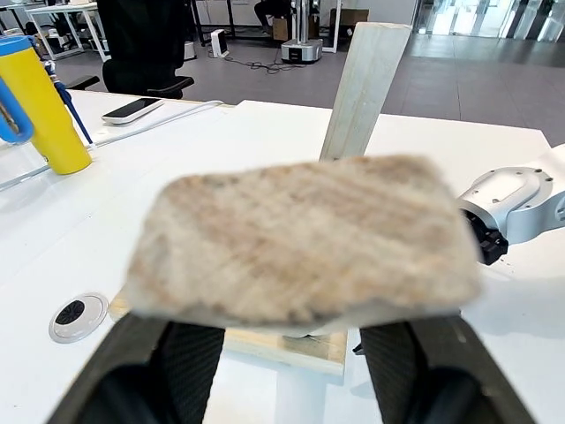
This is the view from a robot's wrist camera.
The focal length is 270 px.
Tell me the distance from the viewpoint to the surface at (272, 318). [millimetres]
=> ~54 mm.
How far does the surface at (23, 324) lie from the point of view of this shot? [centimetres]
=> ~27.9 cm.
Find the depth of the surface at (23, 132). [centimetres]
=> ~40.7 cm.
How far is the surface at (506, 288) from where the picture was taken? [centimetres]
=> ~29.1 cm.
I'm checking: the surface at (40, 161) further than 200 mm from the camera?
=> Yep.
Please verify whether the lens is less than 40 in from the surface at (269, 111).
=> Yep.
